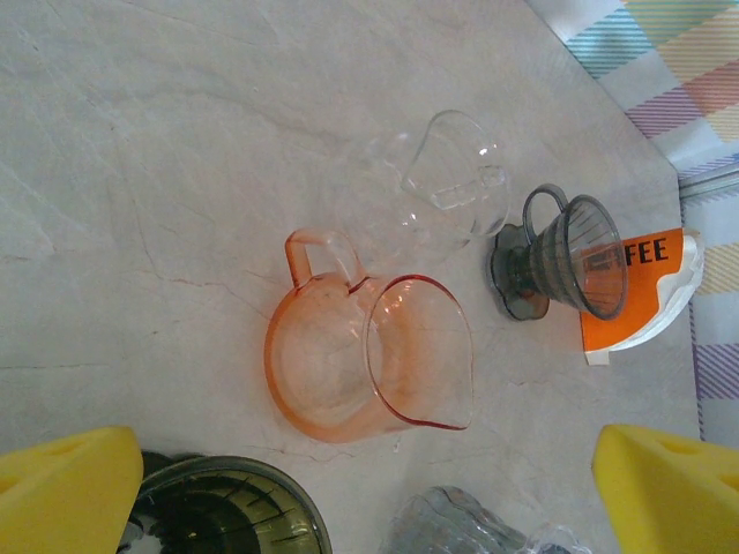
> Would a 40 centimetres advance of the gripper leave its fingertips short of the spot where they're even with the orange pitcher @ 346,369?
No
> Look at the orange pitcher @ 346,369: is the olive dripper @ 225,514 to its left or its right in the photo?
Left
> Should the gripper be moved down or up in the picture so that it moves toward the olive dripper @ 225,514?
Down
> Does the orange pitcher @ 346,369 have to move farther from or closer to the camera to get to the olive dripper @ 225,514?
Closer
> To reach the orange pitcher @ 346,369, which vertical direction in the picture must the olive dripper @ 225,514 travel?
Up
